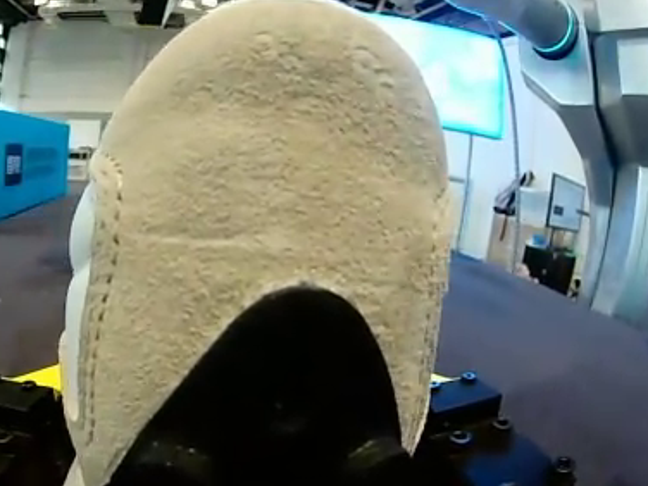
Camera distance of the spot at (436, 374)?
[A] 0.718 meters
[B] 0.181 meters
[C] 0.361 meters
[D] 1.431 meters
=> [B] 0.181 meters
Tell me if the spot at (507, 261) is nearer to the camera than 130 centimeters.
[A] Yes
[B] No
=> [B] No
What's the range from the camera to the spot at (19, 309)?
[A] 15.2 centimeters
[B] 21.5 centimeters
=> [A] 15.2 centimeters
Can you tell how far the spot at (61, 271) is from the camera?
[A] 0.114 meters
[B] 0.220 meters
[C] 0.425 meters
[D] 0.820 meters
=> [B] 0.220 meters
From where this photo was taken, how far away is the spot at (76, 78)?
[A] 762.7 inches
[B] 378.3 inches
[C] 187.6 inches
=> [C] 187.6 inches
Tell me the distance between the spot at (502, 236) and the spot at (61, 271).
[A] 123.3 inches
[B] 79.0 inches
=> [A] 123.3 inches
